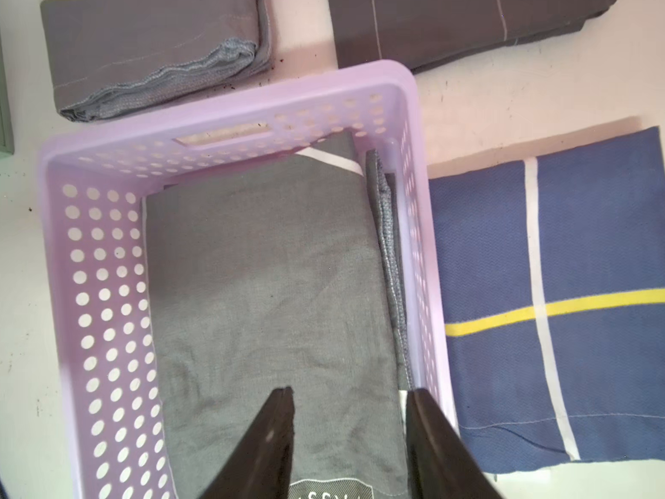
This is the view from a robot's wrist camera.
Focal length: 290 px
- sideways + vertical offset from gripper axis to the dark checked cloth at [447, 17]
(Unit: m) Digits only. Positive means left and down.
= -0.064, -0.133
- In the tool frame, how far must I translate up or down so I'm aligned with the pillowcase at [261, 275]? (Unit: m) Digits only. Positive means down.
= +0.034
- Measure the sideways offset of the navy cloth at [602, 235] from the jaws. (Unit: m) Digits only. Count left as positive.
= -0.169
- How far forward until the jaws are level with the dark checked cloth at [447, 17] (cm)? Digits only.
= 20.1
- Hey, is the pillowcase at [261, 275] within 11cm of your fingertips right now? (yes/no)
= No.
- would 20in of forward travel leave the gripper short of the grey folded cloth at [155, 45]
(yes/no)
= No.
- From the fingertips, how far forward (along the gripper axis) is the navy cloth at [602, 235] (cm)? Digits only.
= 11.9
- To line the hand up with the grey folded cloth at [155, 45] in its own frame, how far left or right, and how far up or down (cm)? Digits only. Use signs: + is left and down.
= +17.8, -12.0
